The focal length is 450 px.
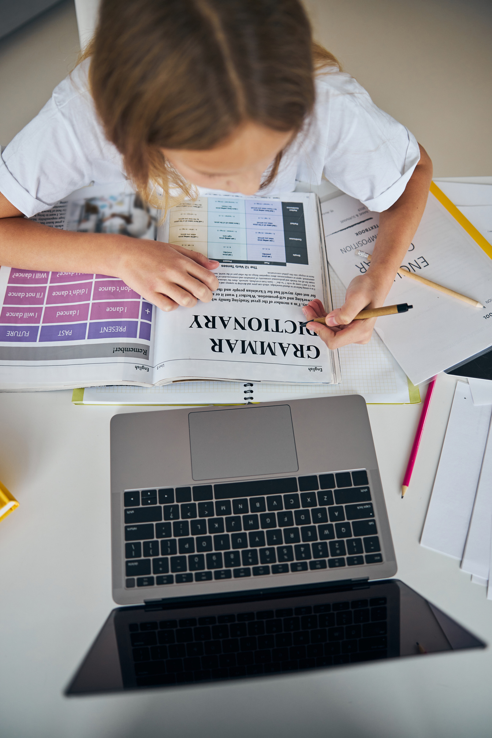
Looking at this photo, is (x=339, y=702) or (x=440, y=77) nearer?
(x=339, y=702)

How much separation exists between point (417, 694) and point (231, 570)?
0.75 ft

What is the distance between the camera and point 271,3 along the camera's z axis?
38cm

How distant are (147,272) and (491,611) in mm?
561

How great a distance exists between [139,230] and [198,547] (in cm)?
44

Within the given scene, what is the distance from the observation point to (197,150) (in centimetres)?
43

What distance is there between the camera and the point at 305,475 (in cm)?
51

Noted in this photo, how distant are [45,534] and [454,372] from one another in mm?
538

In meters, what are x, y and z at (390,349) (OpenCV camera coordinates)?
(0.19, -0.03, 0.59)

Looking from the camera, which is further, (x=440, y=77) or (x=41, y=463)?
(x=440, y=77)

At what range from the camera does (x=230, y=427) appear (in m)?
0.53

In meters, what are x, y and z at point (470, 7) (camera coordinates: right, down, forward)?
(0.41, -0.65, 0.81)

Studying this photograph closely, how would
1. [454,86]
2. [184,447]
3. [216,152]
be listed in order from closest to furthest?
1. [216,152]
2. [184,447]
3. [454,86]

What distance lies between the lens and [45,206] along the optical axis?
0.62m

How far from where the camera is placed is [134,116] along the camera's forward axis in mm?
423

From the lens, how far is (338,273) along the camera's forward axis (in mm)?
636

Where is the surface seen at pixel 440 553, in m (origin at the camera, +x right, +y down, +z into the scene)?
(0.22, 0.21, 0.50)

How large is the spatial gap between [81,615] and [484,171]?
830 mm

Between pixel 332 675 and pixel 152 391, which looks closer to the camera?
pixel 332 675

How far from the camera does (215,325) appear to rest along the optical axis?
1.90 ft

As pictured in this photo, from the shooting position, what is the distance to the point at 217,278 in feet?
2.00

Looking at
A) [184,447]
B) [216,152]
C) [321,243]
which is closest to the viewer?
[216,152]

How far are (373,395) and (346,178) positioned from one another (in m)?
0.32
